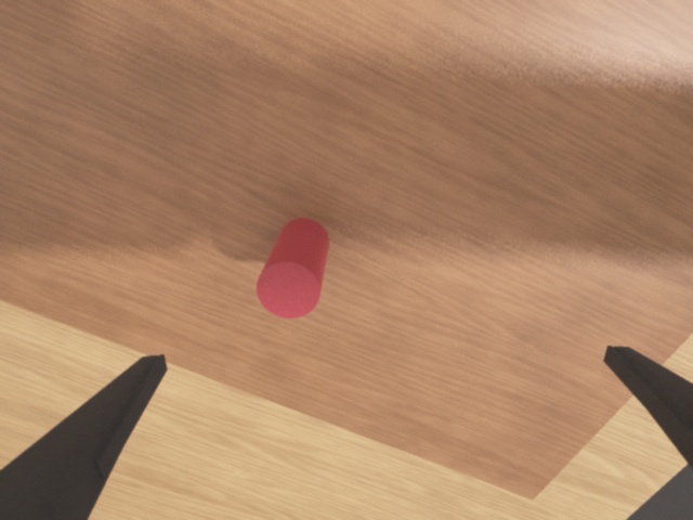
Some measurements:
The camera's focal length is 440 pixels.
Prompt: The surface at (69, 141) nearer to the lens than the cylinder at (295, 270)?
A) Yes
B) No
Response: B

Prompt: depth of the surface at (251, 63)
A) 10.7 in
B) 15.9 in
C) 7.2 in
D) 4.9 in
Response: C

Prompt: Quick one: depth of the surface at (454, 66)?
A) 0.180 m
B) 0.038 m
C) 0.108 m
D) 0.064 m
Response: A

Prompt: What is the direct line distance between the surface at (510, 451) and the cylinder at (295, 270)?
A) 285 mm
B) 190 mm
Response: B

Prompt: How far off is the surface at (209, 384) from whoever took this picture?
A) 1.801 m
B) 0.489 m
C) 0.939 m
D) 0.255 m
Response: D

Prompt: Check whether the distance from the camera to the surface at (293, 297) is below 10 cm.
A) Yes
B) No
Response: B

